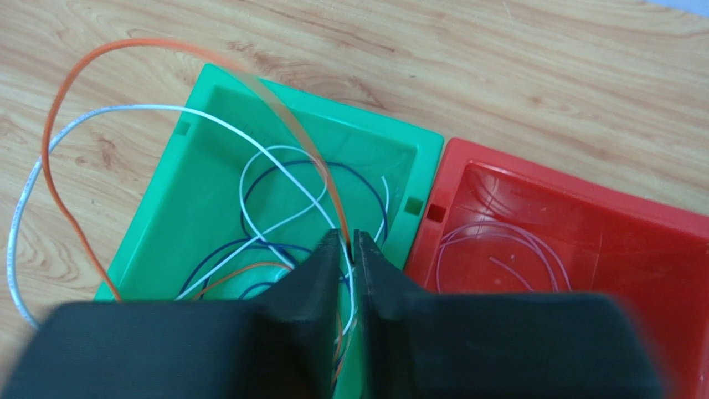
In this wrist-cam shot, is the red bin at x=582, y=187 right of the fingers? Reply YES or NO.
YES

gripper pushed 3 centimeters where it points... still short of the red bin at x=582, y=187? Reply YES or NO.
NO

